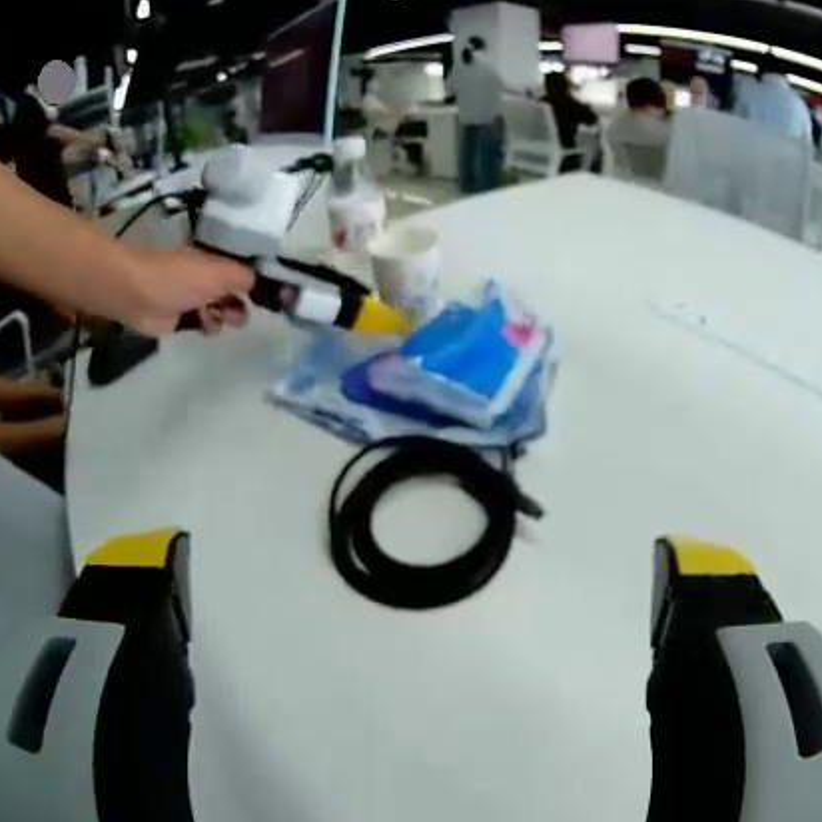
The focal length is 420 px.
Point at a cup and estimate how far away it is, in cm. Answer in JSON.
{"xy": [415, 296], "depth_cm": 38.4}
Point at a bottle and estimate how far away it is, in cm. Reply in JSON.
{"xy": [358, 202], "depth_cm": 39.6}
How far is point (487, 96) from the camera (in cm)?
289.2
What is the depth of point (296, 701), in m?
0.15
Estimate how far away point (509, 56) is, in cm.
400.6
